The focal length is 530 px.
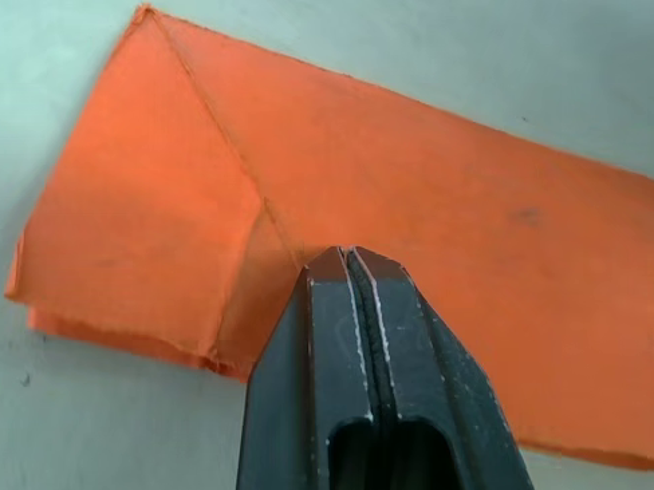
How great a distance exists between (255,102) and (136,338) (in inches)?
2.20

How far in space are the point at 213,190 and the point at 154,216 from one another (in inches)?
0.49

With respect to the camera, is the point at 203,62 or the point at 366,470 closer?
the point at 366,470

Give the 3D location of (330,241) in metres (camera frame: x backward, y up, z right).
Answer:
(-0.105, 0.001, 0.001)

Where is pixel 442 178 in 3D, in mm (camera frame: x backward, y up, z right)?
(-120, 15, 26)

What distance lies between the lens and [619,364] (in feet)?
0.359

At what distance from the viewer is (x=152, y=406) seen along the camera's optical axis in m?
0.089

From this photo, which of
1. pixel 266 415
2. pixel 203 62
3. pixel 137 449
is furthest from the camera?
pixel 203 62

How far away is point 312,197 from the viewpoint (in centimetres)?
10.9

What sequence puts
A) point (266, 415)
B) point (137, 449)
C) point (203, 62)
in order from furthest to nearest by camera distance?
point (203, 62), point (137, 449), point (266, 415)

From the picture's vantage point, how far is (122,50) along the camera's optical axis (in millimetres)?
110

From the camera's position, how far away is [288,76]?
12.0 centimetres

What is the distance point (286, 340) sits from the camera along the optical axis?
0.069 m

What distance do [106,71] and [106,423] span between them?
0.070m

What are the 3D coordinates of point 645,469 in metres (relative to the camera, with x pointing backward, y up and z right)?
(-0.109, -0.045, 0.064)

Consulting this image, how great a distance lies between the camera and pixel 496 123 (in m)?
0.148

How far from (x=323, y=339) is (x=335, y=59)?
0.097 meters

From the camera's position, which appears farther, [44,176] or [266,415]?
[44,176]

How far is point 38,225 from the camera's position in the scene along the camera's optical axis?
0.287 ft

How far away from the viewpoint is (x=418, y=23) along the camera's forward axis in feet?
0.522

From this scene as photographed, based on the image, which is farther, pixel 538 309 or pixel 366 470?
pixel 538 309

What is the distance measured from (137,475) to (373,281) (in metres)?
0.051

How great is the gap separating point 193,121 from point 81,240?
3.4 cm
